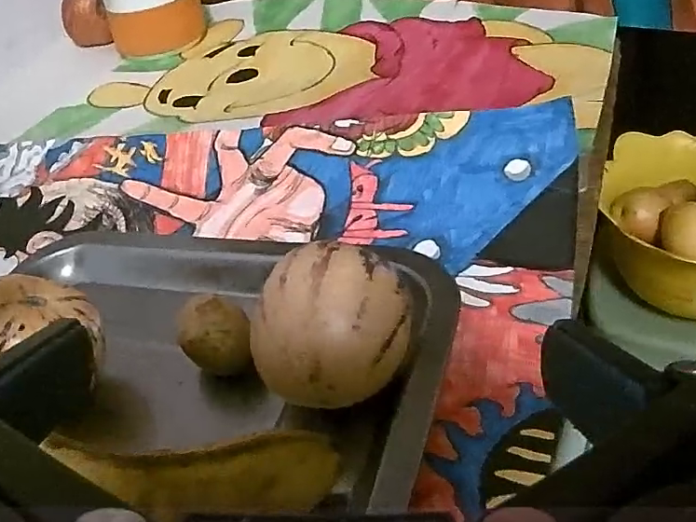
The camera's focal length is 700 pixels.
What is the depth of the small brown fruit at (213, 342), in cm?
25.3
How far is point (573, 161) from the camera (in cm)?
26.6
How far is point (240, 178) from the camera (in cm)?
33.6
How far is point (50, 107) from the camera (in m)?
0.502
